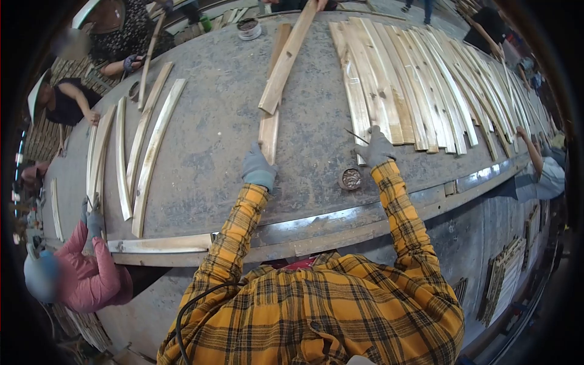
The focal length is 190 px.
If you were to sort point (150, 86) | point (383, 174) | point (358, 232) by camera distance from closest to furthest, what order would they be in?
point (383, 174), point (358, 232), point (150, 86)

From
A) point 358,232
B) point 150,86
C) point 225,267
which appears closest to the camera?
point 225,267

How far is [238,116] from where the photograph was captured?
1.738ft

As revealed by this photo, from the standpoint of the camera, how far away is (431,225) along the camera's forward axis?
48.68 inches

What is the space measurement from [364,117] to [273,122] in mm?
262

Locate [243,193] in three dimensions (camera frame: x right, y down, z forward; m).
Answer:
(-0.111, 0.022, 0.399)

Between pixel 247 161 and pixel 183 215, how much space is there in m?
0.28

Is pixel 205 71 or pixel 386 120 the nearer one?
pixel 386 120

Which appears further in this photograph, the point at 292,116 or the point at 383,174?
the point at 292,116

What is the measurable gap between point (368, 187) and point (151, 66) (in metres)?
1.06

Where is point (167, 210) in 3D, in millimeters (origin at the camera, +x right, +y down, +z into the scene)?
(-417, 89, 508)

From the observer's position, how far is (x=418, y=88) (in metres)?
0.49

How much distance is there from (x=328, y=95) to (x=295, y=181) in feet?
0.94

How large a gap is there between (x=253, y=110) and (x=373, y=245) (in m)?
1.25

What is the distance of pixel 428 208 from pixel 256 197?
20.66 inches

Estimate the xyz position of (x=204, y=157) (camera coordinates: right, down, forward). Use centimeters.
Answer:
(-27.3, -8.0, 52.1)

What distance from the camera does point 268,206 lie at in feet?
1.66

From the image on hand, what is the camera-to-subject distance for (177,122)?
1.747 feet

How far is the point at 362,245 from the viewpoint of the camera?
122.5cm

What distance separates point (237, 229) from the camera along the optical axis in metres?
0.36

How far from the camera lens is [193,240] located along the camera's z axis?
467 mm

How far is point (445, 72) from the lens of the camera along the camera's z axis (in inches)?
19.40

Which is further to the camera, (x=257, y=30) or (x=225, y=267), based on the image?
(x=257, y=30)
